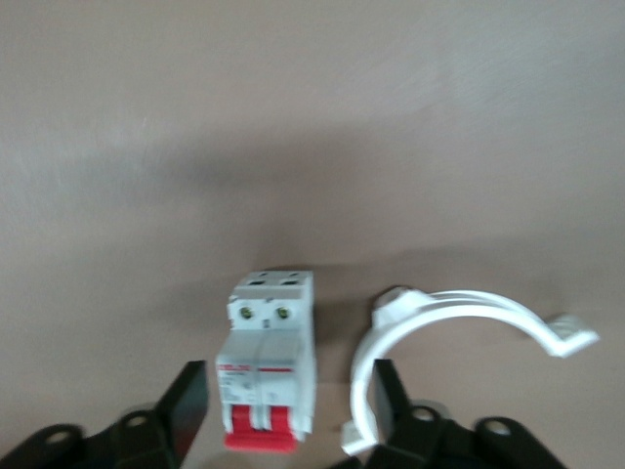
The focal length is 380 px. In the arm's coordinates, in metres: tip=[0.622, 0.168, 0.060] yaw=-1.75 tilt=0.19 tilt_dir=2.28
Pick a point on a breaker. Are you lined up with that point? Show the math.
Breaker: at (266, 375)
Spot straight below the gripper: (289, 373)
Gap right in the image ~ -0.010 m
Gap up in the image ~ 0.000 m
Image right, in the arm's axes = (cos(yaw), sin(yaw)) = (cos(-1.75), sin(-1.75)) = (-0.178, -0.984)
Image up, in the arm's axes = (-sin(yaw), cos(yaw)) = (0.984, -0.178)
Move = gap right * image right + gap up * image up = -0.010 * (-0.178, -0.984) + 0.000 * (0.984, -0.178) = (0.002, 0.010) m
Target = tip + move = (0.622, 0.168) + (0.002, 0.010) = (0.624, 0.178) m
Distance to move = sqrt(0.002**2 + 0.010**2) = 0.010 m
Lined up (within 0.02 m)? 0.010 < 0.02, so yes
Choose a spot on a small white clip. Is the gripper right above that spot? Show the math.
Small white clip: at (398, 312)
Spot straight below the gripper: (289, 373)
Gap right in the image ~ 0.051 m
Gap up in the image ~ 0.008 m
Image right, in the arm's axes = (cos(yaw), sin(yaw)) = (cos(-1.75), sin(-1.75)) = (-0.178, -0.984)
Image up, in the arm's axes = (-sin(yaw), cos(yaw)) = (0.984, -0.178)
Move = gap right * image right + gap up * image up = 0.051 * (-0.178, -0.984) + 0.008 * (0.984, -0.178) = (-0.001, -0.052) m
Target = tip + move = (0.622, 0.168) + (-0.001, -0.052) = (0.621, 0.116) m
Distance to move = sqrt((-0.001)**2 + (-0.052)**2) = 0.052 m
Lined up (within 0.02 m)? 0.052 >= 0.02, so no
